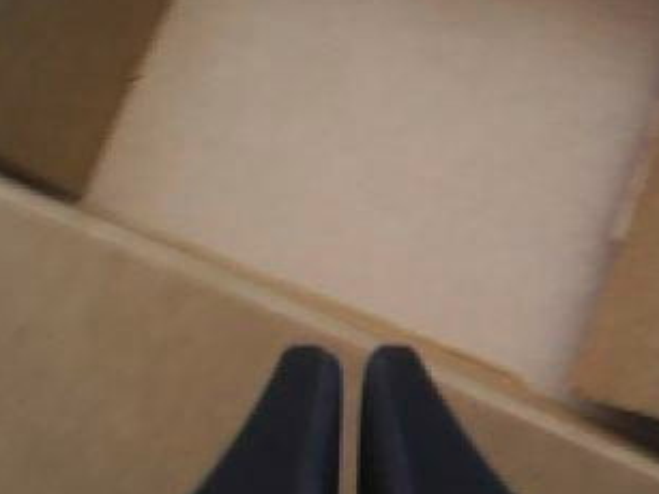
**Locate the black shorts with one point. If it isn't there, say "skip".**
skip

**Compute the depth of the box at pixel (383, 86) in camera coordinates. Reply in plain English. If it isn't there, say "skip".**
Estimated at 16.3 in.

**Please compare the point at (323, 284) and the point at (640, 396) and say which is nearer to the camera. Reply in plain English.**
I'd say the point at (640, 396).

